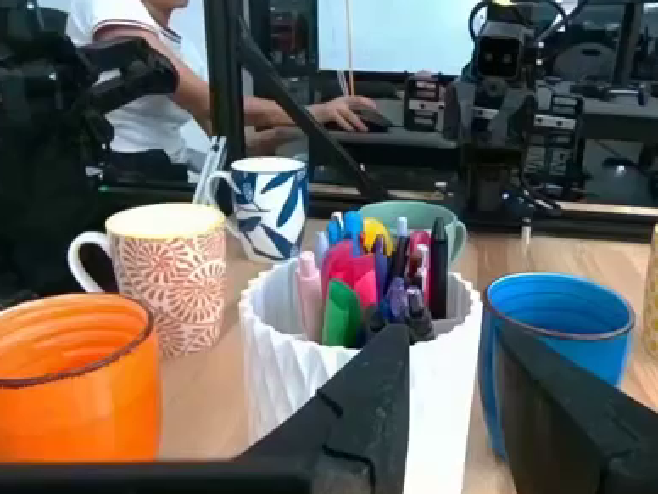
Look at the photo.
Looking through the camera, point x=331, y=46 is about 319.0 cm away.
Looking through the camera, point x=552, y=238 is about 70.5 cm away.
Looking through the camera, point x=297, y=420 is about 6.8 cm away.
